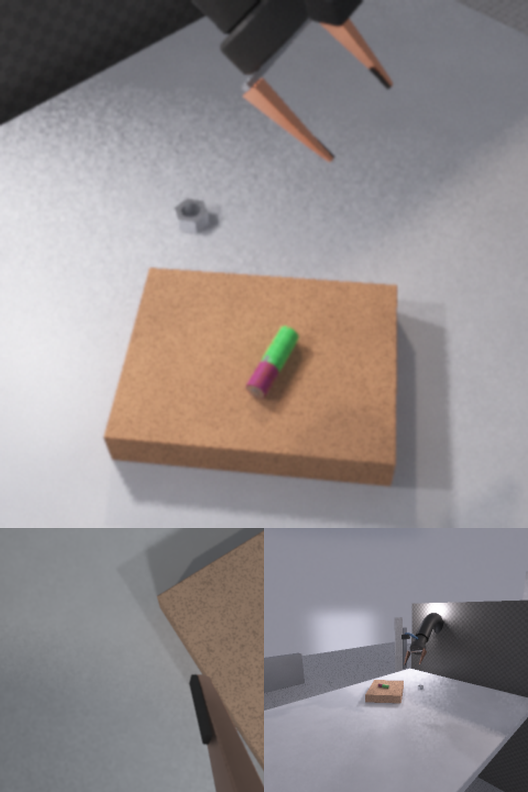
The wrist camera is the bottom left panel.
which nearer the point at <119, 546> vs the point at <249, 653> - The point at <249, 653>
camera depth of the point at <69, 636> - 12.6 in
distance camera to the point at <22, 671> - 12.7 in
depth reading for the point at <162, 535> - 12.4 in
the point at <87, 589> range from camera - 12.6 in
